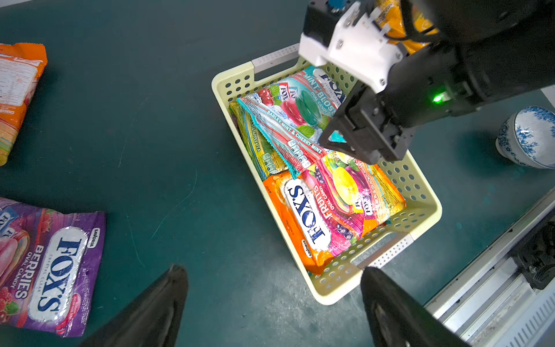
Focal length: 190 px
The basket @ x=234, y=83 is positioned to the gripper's left.
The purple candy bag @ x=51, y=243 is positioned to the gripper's left.
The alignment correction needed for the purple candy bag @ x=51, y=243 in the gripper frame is 26.5 centimeters left and 9.1 centimeters down.
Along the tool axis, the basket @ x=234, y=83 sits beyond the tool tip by 23.2 centimeters.
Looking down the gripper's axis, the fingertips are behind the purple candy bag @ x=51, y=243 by 10.5 centimeters.
